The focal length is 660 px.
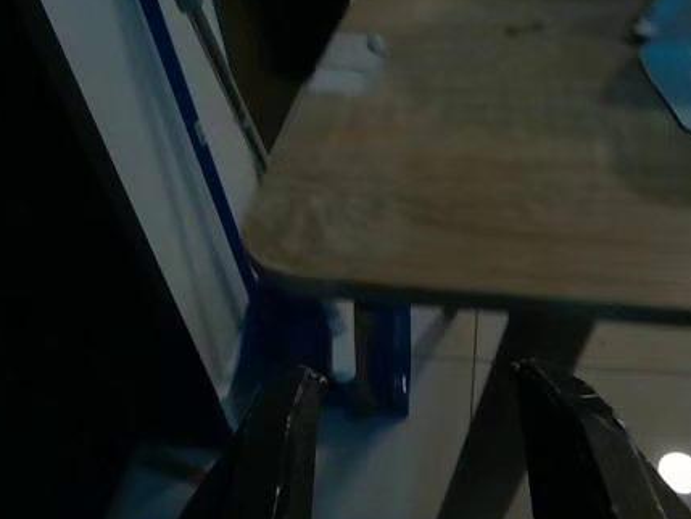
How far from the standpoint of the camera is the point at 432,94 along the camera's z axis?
0.288 m

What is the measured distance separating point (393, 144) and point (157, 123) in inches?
21.54

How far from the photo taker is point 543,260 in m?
0.214

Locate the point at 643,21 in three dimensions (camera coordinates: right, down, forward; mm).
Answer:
(131, -104, 292)

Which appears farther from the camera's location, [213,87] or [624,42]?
[213,87]

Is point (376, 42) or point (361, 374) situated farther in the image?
point (361, 374)

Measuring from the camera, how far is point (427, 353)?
104.4 centimetres

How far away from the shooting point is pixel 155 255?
0.756m

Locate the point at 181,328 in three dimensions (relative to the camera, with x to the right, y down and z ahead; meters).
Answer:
(-0.202, 0.085, 0.823)

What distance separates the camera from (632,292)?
20.1cm

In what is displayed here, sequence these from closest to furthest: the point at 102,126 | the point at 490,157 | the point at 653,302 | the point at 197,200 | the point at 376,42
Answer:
the point at 653,302 < the point at 490,157 < the point at 376,42 < the point at 102,126 < the point at 197,200

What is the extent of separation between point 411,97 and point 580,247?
0.354 ft

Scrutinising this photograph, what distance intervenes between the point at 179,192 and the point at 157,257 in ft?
0.302

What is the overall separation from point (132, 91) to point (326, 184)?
523 mm

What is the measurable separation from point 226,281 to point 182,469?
0.282m

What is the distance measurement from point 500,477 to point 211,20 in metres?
0.710

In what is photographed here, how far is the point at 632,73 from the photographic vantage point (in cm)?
28.1

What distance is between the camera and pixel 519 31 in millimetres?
319

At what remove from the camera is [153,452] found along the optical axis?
0.977m

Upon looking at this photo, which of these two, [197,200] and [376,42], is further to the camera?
[197,200]

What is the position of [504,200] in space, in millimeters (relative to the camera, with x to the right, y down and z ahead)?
(57, -21, 235)

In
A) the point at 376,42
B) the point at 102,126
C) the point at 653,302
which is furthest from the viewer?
the point at 102,126

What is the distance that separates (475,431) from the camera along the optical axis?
39.7 centimetres
